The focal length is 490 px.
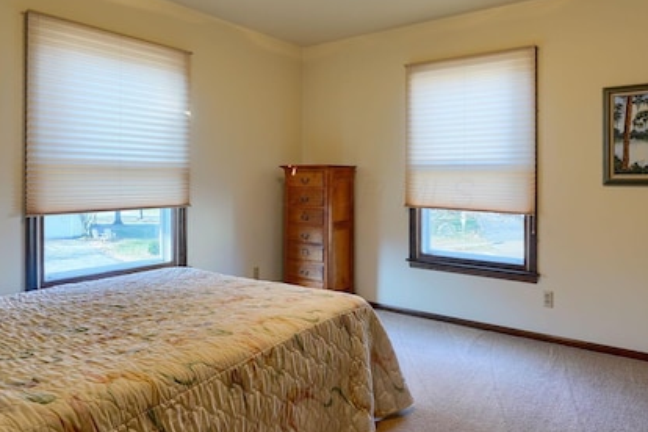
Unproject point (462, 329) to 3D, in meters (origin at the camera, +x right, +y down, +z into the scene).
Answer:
(1.10, 0.89, 3.84)

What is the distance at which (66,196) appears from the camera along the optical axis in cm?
325

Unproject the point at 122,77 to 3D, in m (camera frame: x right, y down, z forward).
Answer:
(-1.35, -0.95, 3.47)

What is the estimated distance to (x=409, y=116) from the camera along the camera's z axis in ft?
13.4

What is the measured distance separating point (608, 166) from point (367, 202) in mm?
2032

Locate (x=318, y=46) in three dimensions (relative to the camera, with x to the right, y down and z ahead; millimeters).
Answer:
(-40, -1657, 4738)

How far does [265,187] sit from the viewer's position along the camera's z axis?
4.58 metres

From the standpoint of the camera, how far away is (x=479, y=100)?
3.68 m

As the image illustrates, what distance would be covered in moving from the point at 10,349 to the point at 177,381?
0.66 metres

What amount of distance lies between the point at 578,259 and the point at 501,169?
839mm

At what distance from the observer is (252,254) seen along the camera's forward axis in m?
4.50

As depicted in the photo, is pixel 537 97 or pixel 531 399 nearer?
pixel 531 399

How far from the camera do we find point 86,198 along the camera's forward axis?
334cm

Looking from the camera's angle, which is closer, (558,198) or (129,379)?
(129,379)

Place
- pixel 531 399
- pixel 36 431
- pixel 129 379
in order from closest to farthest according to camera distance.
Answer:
pixel 36 431
pixel 129 379
pixel 531 399

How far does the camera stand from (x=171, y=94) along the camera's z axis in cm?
377

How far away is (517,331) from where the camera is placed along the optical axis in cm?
364

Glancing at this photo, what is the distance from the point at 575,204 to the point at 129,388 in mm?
2990

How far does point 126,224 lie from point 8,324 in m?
1.59

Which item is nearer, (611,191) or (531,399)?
(531,399)

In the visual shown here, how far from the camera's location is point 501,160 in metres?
3.60

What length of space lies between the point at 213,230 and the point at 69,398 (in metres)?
2.73

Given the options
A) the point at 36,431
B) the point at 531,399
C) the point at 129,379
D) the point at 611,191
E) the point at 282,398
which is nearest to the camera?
the point at 36,431
